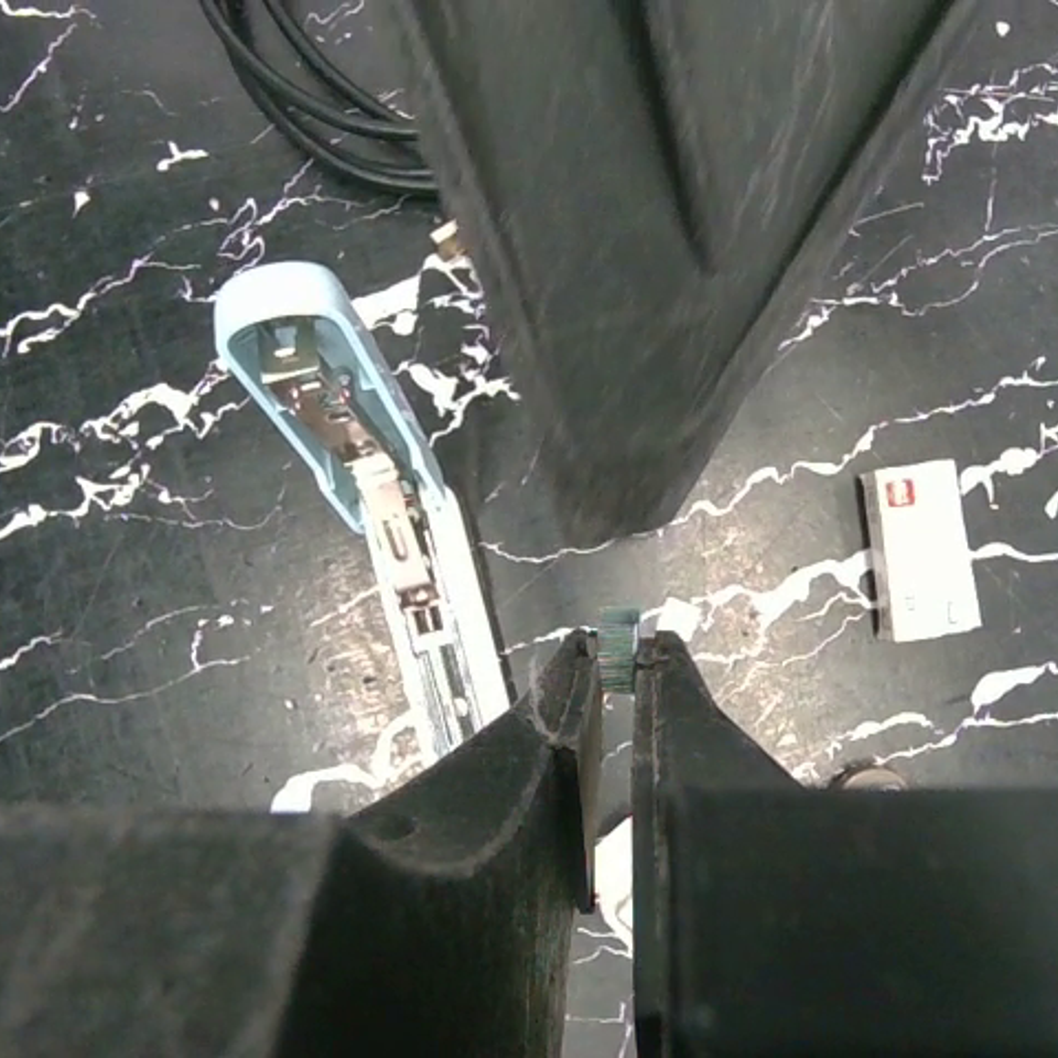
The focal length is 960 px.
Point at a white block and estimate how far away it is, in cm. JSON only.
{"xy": [911, 494], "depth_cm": 29.8}
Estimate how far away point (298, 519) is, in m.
0.308
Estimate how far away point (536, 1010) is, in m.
0.071
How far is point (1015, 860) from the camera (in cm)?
3.3
